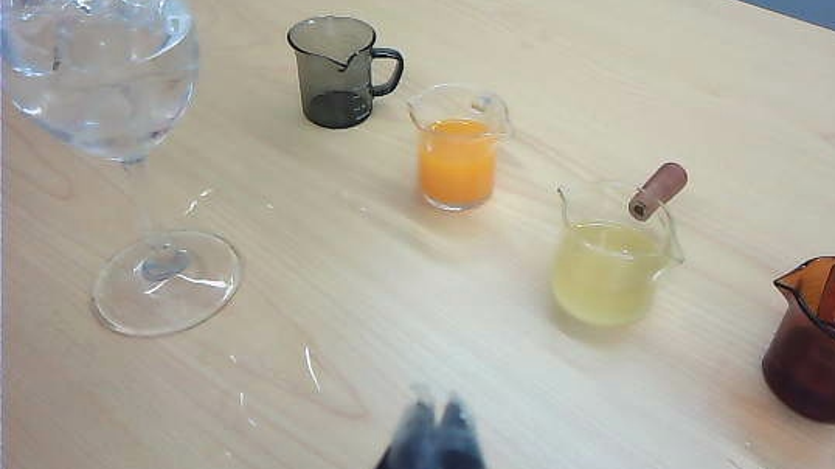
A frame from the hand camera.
[INFO] claw tip to the goblet near 109,83 distance (cm): 24.3
